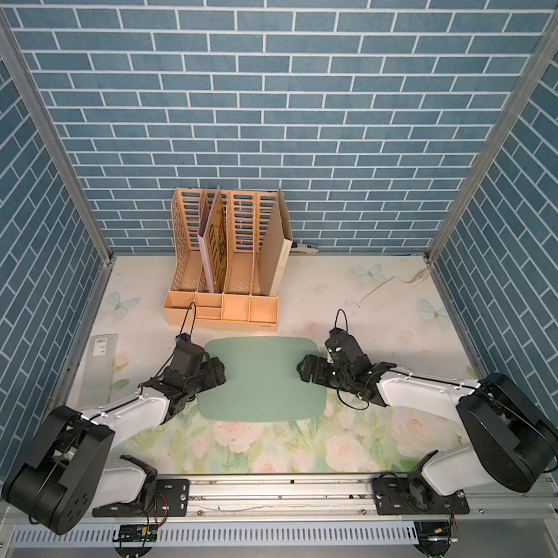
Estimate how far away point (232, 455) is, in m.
0.813
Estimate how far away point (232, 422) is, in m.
0.856
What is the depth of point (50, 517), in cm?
40.6
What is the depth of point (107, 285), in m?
1.157
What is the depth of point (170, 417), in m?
0.662
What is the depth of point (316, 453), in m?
0.819
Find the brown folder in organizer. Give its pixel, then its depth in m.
(214, 259), 0.959 m
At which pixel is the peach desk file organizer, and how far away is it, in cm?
(227, 262), 106.2 cm
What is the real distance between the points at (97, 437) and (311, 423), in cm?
56.0
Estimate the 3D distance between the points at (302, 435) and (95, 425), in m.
0.530
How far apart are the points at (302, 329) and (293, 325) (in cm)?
3.1
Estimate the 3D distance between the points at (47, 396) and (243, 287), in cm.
64.1
